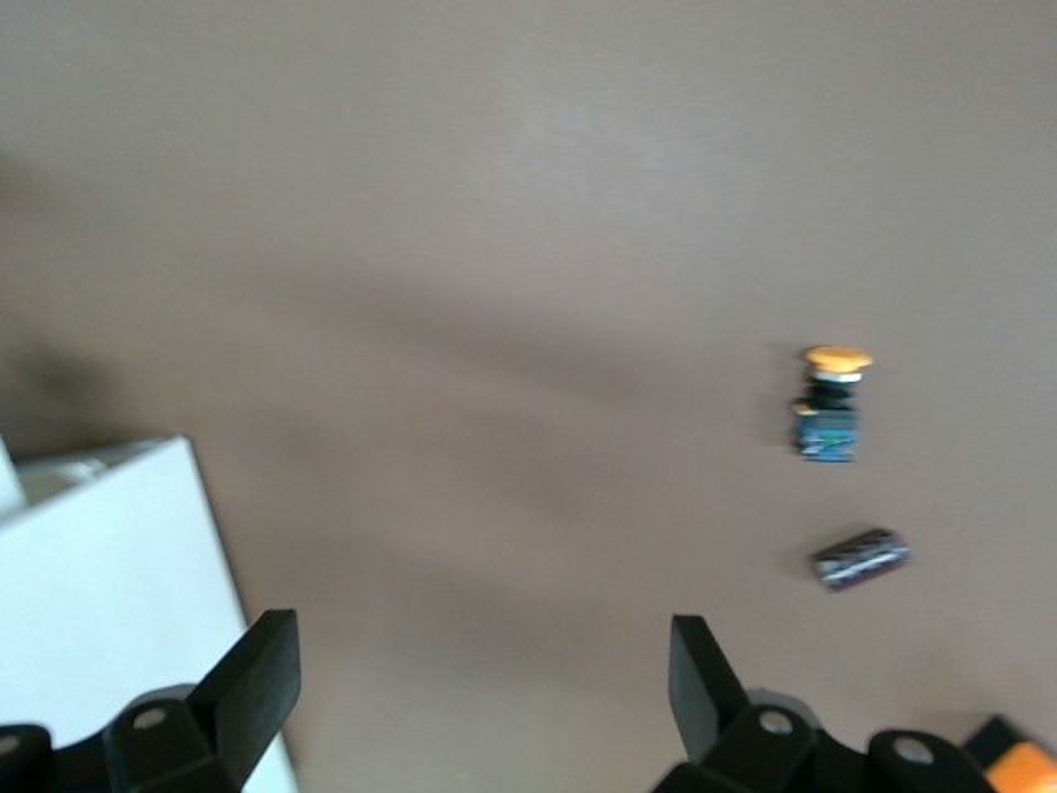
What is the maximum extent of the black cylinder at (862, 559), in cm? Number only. 7.1
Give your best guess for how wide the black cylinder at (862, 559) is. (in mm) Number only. 32
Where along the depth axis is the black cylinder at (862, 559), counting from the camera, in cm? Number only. 48.5
